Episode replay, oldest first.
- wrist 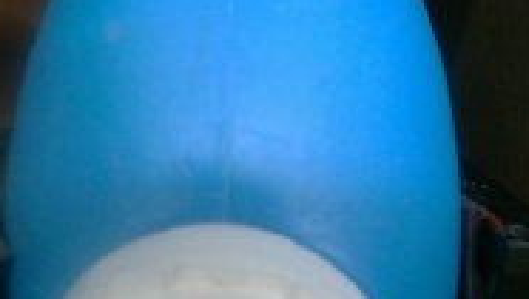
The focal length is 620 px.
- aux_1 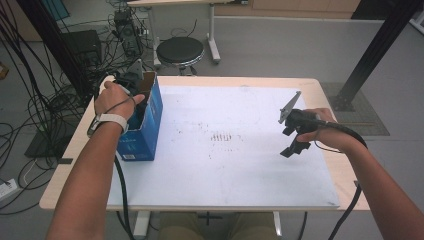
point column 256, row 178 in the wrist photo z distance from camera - 7 centimeters
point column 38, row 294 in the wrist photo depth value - 7 centimeters
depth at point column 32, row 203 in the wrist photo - 7 centimeters
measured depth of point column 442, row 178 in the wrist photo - 8 centimeters
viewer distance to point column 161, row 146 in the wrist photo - 7 centimeters
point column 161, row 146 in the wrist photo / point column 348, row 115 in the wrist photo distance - 2 centimeters
